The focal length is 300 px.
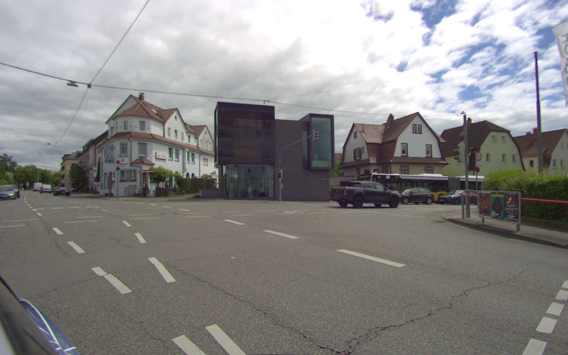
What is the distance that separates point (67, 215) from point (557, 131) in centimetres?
6435

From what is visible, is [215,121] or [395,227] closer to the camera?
[395,227]

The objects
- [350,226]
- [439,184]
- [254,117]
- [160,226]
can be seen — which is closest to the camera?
[160,226]

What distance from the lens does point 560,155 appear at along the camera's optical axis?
45.7 metres

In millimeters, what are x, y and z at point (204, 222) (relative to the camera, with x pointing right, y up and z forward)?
(-2855, -1694, 11231)

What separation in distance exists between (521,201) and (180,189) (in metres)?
36.5

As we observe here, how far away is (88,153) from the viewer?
68667mm

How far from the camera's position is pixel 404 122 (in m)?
38.6

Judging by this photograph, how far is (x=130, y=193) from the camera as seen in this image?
120ft

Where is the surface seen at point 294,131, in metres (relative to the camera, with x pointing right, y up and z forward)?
(1.70, 4.92, 33.05)

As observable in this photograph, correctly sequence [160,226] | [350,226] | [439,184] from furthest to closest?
[439,184]
[350,226]
[160,226]

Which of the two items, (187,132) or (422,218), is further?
(187,132)

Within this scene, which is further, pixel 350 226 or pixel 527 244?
pixel 350 226

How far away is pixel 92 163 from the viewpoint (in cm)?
6027

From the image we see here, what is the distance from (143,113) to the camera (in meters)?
39.7

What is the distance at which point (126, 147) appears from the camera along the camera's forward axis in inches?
1476

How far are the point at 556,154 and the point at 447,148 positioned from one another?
54.0 ft

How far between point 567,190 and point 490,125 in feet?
136

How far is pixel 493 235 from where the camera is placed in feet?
29.5

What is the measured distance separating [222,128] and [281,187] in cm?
851

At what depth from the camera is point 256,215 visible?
14162 millimetres

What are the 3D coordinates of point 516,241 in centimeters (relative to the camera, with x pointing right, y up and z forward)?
(640, -171, 799)

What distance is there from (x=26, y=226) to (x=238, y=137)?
72.2 ft
